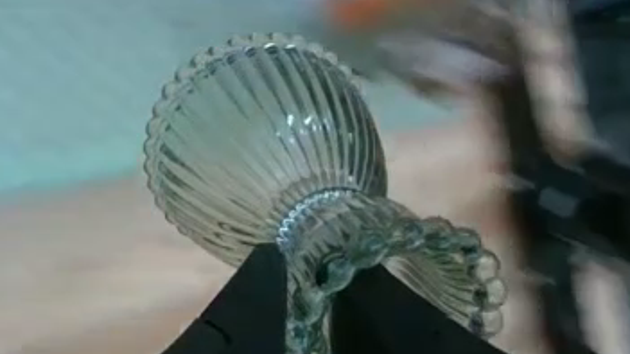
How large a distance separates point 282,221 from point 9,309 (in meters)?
0.300

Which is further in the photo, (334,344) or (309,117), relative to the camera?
(309,117)

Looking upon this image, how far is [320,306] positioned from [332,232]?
0.058 feet

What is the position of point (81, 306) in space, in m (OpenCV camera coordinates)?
(-0.163, 0.090, 0.391)

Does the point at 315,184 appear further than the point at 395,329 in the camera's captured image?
Yes

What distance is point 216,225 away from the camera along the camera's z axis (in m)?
0.142

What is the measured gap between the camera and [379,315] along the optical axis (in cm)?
7.7

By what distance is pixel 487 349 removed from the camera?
6.9 centimetres

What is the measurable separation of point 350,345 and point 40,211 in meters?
0.353

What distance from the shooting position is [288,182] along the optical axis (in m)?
0.141

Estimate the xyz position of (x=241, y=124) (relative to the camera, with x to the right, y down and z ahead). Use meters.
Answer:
(-0.019, -0.013, 0.147)

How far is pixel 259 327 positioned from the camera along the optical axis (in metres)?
0.072

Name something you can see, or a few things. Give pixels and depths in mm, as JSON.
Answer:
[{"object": "candle holder", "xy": [297, 159], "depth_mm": 143}]

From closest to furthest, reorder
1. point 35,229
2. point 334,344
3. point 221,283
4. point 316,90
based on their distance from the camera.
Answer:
point 334,344 < point 316,90 < point 35,229 < point 221,283

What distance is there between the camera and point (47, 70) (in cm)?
39.7

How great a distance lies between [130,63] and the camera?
0.443 meters

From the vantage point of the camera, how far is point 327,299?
0.308 ft

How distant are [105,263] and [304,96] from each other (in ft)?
1.016
